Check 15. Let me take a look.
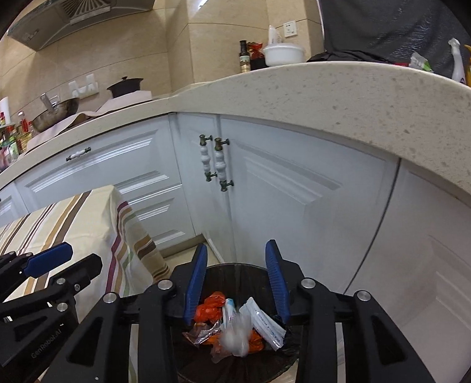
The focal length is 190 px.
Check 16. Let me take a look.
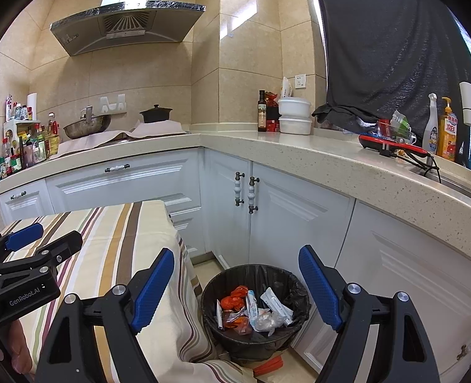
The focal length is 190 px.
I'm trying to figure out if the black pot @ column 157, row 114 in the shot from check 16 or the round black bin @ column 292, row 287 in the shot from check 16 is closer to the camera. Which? It's the round black bin.
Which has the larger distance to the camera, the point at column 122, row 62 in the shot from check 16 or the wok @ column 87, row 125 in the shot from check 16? That would be the point at column 122, row 62 in the shot from check 16.
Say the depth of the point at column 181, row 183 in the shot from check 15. 82.4cm from the camera.
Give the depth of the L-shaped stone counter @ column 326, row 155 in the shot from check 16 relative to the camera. It's about 30.7cm away.
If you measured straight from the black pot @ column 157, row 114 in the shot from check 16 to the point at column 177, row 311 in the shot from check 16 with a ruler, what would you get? Best guess: 101.0cm.
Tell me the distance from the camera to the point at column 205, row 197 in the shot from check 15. 65.1cm.
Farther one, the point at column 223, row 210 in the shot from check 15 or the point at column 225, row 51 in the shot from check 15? My answer is the point at column 225, row 51 in the shot from check 15.
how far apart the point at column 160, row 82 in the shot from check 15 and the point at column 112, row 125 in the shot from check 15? Around 67.9cm.
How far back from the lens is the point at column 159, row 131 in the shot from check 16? It's 86.3cm away.
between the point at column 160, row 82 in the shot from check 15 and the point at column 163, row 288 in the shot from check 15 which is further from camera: Looks like the point at column 160, row 82 in the shot from check 15.
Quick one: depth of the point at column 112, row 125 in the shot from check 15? I'd estimate 56.1cm.
